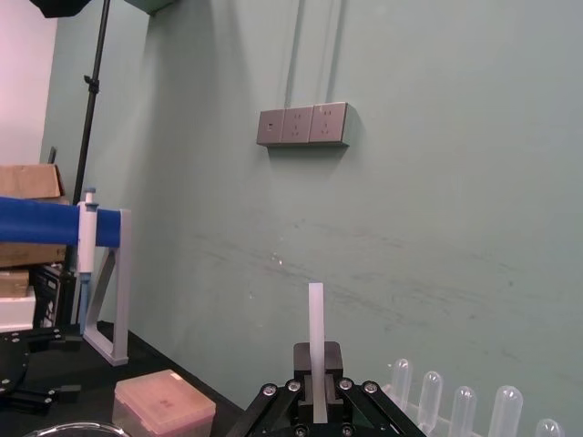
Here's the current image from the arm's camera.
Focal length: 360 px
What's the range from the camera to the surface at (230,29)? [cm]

Around 110.4 cm.

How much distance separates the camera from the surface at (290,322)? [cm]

Roughly 86.6 cm.

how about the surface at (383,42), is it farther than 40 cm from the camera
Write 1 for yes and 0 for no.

1

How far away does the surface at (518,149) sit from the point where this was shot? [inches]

That's 23.0 in.

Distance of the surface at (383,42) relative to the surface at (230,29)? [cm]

Around 56.3 cm, point to point.

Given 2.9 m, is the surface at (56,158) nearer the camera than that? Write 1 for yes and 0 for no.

1

